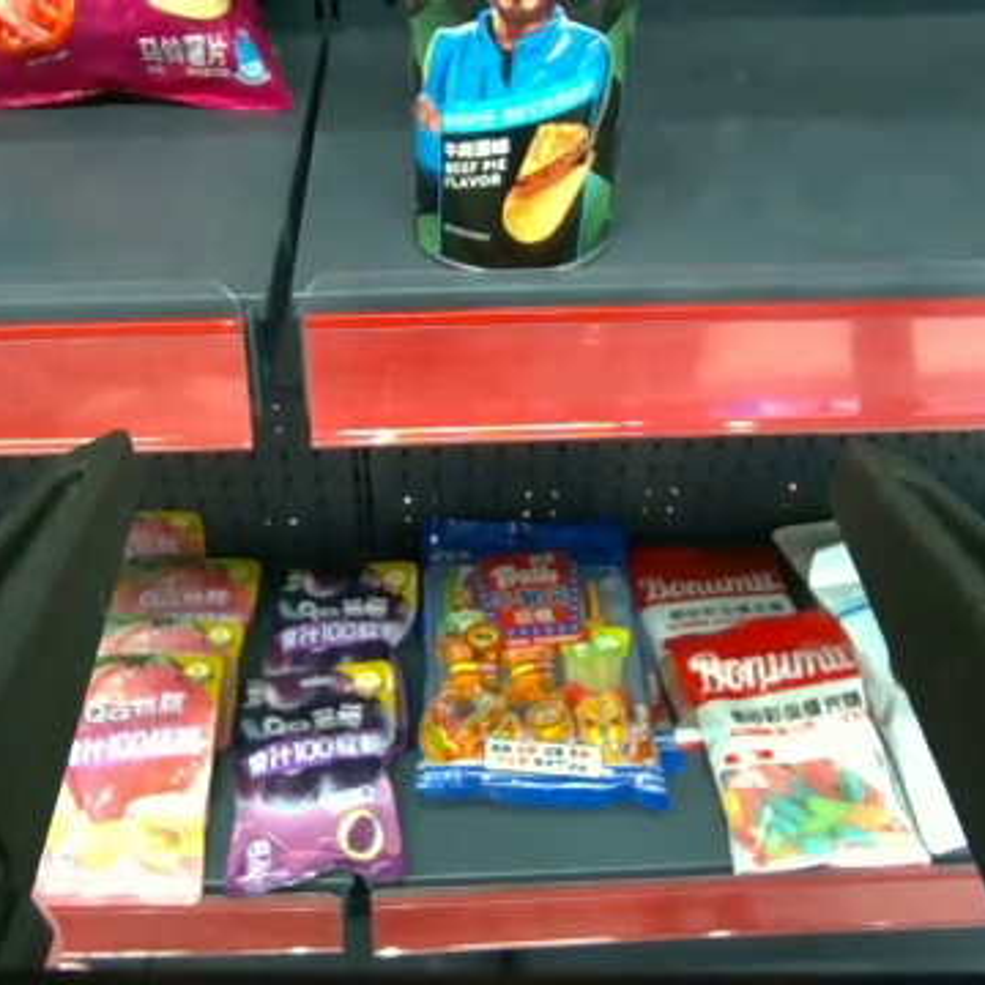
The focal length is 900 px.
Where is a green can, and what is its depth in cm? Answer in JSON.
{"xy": [523, 138], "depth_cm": 24.6}
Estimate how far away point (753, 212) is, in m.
0.31
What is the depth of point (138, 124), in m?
0.38
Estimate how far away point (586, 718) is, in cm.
58.8
